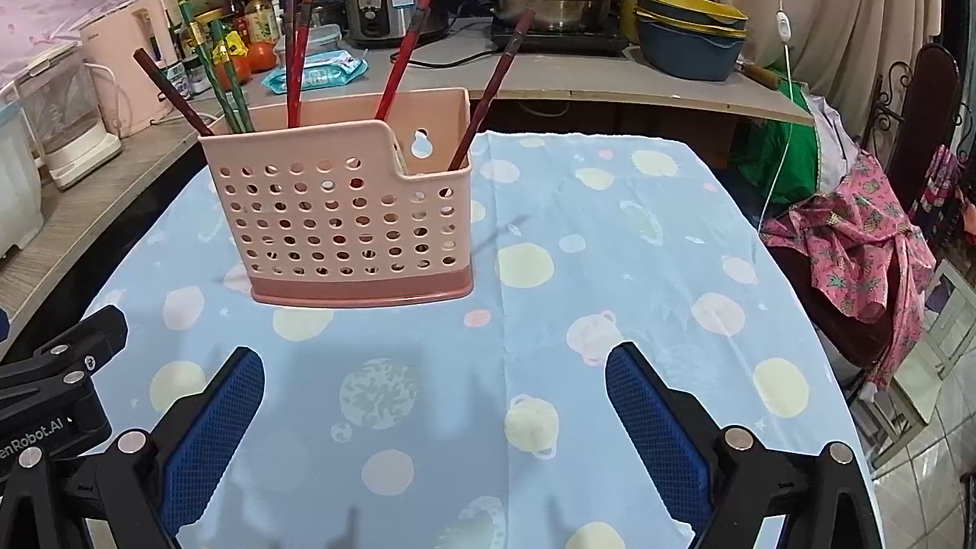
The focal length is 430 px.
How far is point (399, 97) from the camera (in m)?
0.29
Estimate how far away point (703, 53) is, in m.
0.60
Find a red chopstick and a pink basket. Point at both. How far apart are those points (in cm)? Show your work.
Red chopstick: at (530, 15), depth ≈ 26.5 cm
Pink basket: at (328, 225), depth ≈ 28.3 cm
Gap in the image plane ≈ 20.3 cm
Depth gap = 28.3 - 26.5 = 1.8 cm
Distance = sqrt(gap in the image plane^2 + depth gap^2) = sqrt(20.3^2 + 1.8^2) = 20.4 cm
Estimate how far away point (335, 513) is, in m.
0.20
